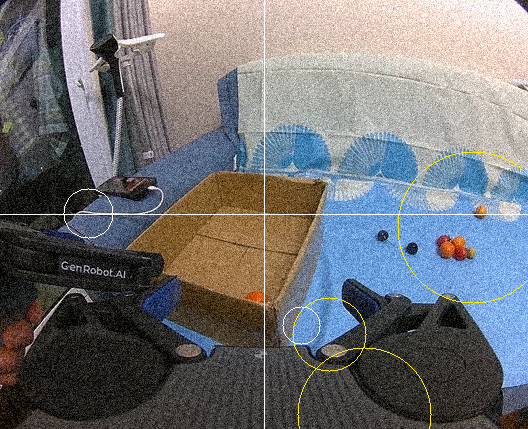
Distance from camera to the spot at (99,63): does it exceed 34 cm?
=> Yes
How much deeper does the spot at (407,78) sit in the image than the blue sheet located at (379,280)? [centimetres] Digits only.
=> 15.0
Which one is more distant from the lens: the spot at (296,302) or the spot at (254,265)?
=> spot at (254,265)
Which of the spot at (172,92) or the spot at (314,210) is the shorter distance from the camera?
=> spot at (314,210)
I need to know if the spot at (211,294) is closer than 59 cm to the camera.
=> Yes
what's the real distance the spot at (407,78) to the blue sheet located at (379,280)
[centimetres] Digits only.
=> 63.4
